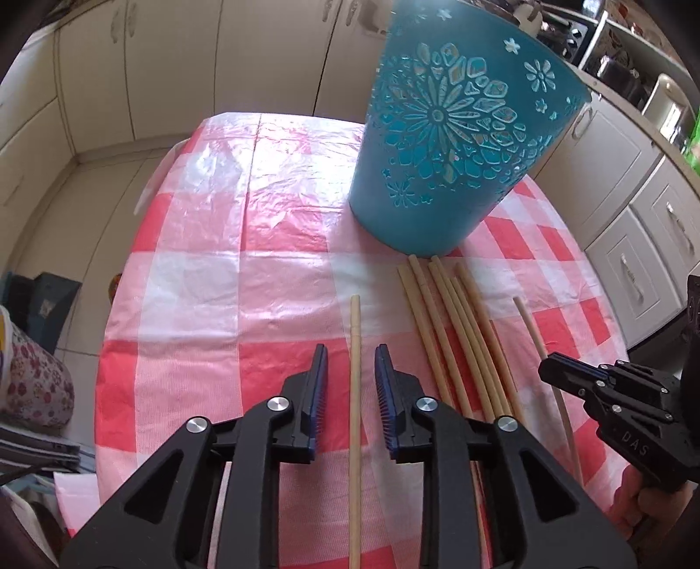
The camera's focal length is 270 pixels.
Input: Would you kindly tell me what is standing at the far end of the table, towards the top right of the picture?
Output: It is a teal bucket-like container with a flower pattern.
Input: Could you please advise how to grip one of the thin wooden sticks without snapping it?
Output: Gently, near its middle
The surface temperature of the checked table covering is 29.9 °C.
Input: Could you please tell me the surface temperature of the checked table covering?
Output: The surface temperature of the checked table covering is 29.9 °C.
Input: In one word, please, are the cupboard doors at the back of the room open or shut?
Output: Shut
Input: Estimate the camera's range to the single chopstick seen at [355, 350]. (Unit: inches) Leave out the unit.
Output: 5.4
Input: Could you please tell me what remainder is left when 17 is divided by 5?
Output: A remainder of 2
